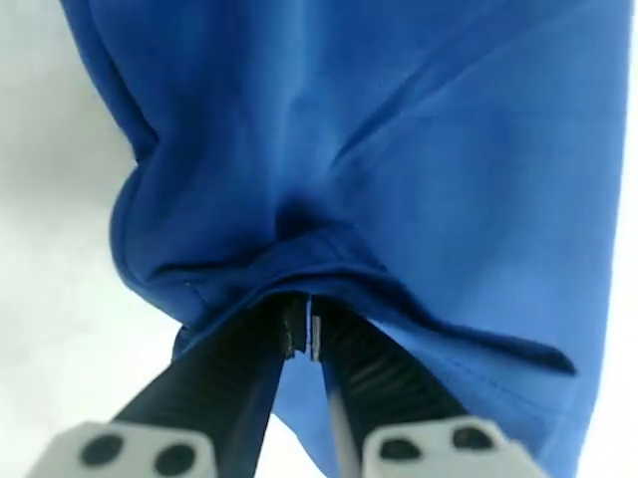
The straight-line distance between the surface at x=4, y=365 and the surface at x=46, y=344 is 0.02 m.
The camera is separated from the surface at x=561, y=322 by 0.16 m.
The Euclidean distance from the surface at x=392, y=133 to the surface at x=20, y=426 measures 0.17 m.
